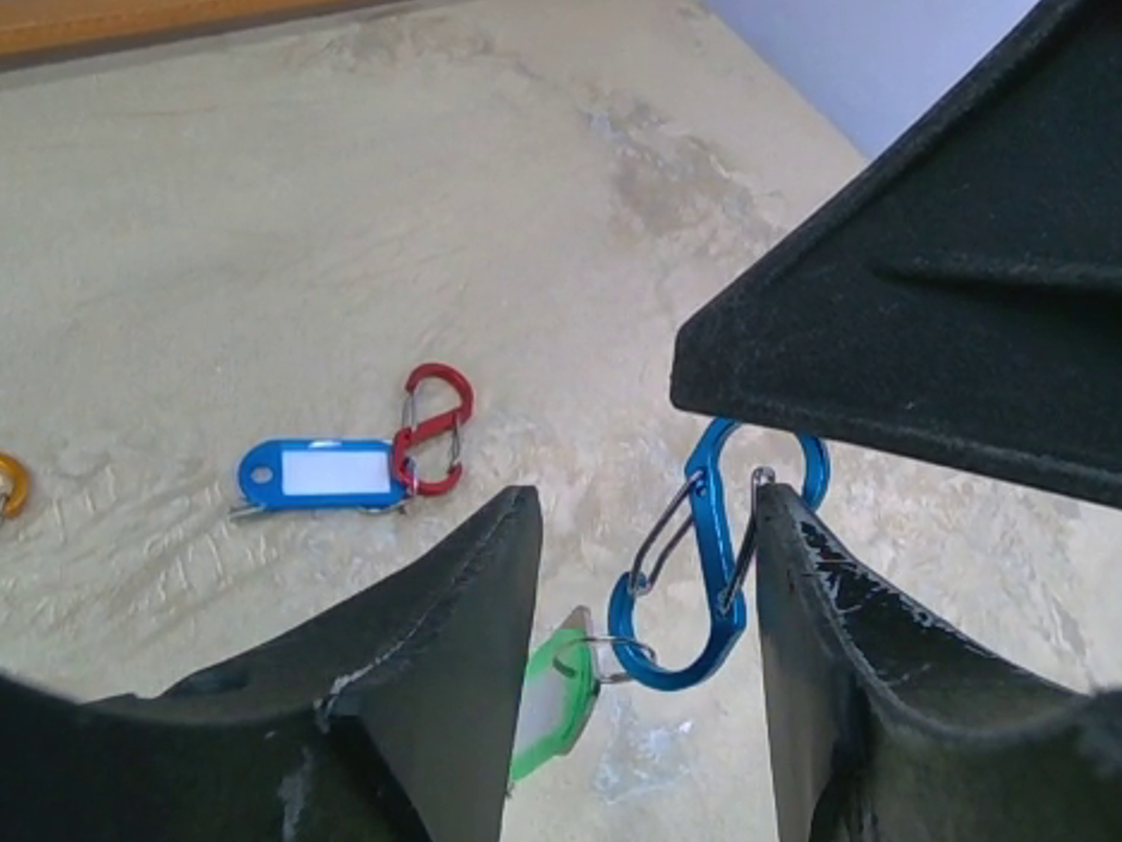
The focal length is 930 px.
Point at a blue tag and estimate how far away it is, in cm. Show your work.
Location: (290, 472)
Edges: (238, 474), (391, 474)
Size in pixels = 391 − 238 = 153 px
True size ≈ 4.2 cm
Depth = focal length × true size / size in pixels = 930 × 4.2 / 153 = 25.5 cm
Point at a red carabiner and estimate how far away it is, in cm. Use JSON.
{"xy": [443, 424], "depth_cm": 29.9}
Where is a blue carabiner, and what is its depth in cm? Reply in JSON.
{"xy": [704, 484], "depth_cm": 15.0}
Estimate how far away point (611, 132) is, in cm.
43.8
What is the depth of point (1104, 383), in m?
0.104
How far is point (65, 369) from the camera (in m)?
0.258
